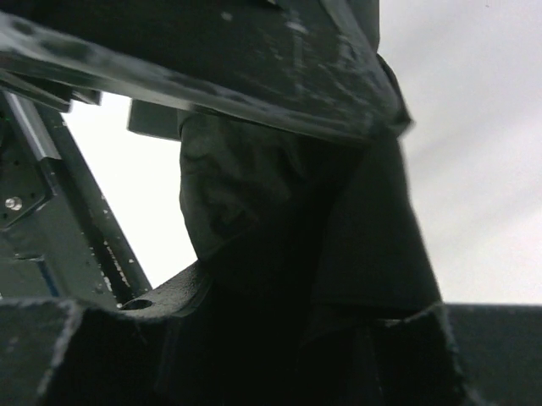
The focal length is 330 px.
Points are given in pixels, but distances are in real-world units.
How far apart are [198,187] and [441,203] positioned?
24.5 cm

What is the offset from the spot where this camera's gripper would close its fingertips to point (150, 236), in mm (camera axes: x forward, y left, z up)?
(179, 122, -13)

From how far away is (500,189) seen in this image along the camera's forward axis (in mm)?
275

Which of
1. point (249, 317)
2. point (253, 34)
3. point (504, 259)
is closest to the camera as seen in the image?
point (253, 34)

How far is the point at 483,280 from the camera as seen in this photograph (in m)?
0.274

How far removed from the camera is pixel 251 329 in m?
0.102

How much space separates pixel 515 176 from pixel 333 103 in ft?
0.891

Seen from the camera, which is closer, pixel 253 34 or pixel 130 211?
pixel 253 34

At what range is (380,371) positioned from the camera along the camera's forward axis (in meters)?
0.053

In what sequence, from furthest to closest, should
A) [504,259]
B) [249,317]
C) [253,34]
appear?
[504,259] → [249,317] → [253,34]

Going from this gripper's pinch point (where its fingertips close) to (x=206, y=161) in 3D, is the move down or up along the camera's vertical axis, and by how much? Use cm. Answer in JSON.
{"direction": "up", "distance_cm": 3.1}

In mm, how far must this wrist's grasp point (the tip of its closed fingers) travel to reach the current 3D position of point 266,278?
53

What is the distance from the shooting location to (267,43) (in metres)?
0.073

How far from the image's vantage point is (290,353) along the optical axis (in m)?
0.101

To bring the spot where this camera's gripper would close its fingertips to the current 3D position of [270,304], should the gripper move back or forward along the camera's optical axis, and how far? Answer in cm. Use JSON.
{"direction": "back", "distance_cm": 5.1}

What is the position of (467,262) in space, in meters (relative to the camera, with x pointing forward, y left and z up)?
(0.277, -0.164, -0.047)

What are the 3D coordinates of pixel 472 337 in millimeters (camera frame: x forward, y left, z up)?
(31, -19, -13)

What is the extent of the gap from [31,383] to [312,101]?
6.8cm

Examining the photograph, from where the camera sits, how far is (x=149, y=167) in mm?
331

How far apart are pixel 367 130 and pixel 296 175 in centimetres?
2.3

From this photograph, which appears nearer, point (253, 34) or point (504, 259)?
point (253, 34)

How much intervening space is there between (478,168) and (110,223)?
352 millimetres

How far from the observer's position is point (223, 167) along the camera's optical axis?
0.338 ft

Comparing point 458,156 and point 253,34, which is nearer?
point 253,34

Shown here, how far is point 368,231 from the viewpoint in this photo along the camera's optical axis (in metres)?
0.083

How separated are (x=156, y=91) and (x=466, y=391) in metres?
0.067

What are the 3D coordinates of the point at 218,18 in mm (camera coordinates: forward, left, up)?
(69, 12, 40)
